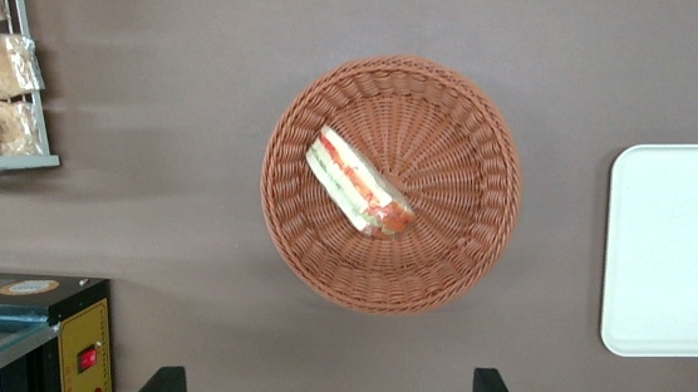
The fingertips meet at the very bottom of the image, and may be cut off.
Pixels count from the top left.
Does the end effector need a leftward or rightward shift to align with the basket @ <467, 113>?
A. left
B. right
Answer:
B
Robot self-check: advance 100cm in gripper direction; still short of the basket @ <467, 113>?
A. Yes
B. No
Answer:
B
